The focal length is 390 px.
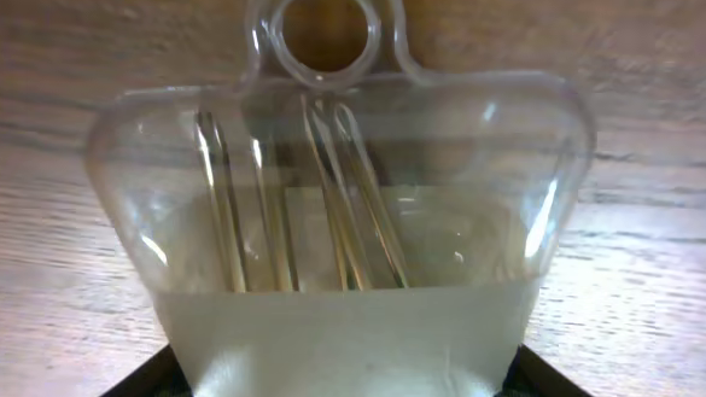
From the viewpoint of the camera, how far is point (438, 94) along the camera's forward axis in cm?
8.3

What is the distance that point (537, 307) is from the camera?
0.367ft

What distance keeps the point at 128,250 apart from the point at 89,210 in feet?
0.047

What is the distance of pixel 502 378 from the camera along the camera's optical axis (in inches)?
2.77

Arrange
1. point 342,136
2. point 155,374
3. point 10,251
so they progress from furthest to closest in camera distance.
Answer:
point 10,251
point 342,136
point 155,374

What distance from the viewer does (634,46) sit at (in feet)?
0.262

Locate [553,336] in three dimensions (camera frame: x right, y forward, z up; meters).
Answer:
(0.060, 0.117, -0.041)

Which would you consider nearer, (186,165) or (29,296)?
(186,165)

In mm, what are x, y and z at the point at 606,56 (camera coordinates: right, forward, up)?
(52, 81, 30)

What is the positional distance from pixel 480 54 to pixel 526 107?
0.050 feet

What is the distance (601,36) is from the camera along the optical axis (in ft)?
0.260

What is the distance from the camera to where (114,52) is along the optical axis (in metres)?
0.084

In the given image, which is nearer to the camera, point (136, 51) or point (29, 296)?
point (136, 51)

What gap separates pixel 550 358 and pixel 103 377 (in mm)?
150

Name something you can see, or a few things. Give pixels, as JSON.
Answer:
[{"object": "clear blister pack", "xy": [340, 220]}]

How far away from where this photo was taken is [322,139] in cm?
8.5

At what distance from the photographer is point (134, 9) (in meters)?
0.080

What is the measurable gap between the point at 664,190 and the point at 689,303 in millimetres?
40
